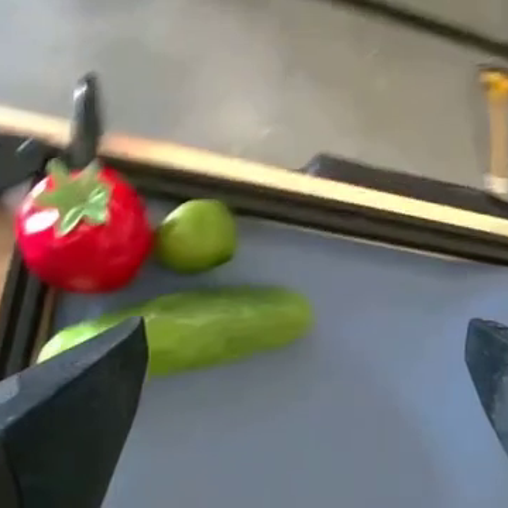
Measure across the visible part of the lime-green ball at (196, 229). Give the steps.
Actual span ≈ 4.4 cm
Edge pixels: (196, 199), (196, 271)
Span in pixels = 271 - 199 = 72 px
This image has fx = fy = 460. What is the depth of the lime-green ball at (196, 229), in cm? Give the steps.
Depth = focal length × actual span / span in pixels = 460 × 4.4 / 72 = 28.1 cm
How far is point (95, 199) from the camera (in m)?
0.23
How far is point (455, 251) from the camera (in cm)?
36.4
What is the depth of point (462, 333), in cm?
35.2
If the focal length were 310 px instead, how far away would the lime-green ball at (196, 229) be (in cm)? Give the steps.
Depth = focal length × actual span / span in pixels = 310 × 4.4 / 72 = 18.9 cm
